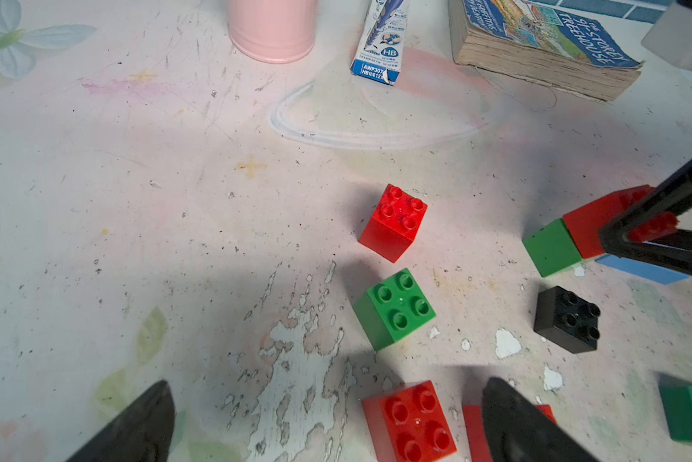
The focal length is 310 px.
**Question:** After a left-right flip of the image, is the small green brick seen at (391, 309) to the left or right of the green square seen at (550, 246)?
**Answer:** right

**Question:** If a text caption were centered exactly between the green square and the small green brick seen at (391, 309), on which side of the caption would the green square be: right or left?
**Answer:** right

